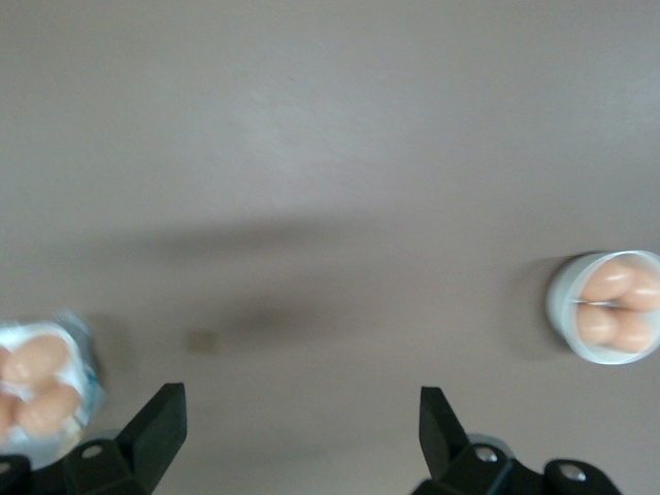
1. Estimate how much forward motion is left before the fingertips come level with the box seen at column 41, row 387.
The forward offset of the box seen at column 41, row 387 from the gripper's fingertips along the tool axis is 17.1 centimetres.
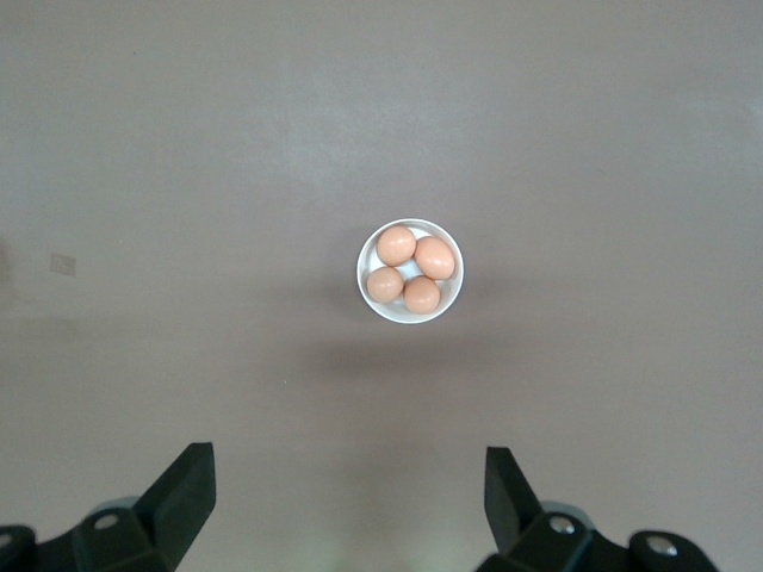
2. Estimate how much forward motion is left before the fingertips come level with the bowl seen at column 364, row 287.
The forward offset of the bowl seen at column 364, row 287 from the gripper's fingertips along the tool axis is 36.7 centimetres.
